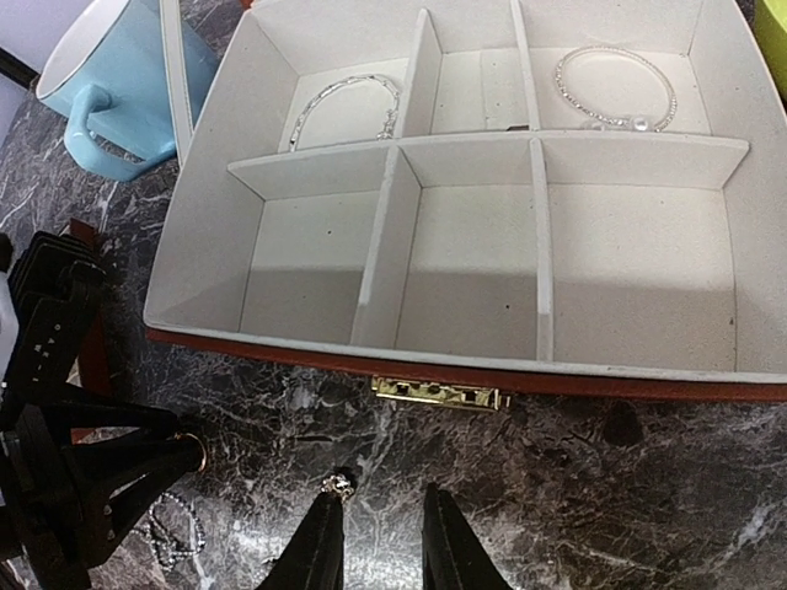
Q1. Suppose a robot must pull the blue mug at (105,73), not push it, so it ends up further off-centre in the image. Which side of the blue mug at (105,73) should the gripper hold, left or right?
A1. Left.

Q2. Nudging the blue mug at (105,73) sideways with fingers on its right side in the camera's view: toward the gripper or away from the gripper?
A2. Away from the gripper.

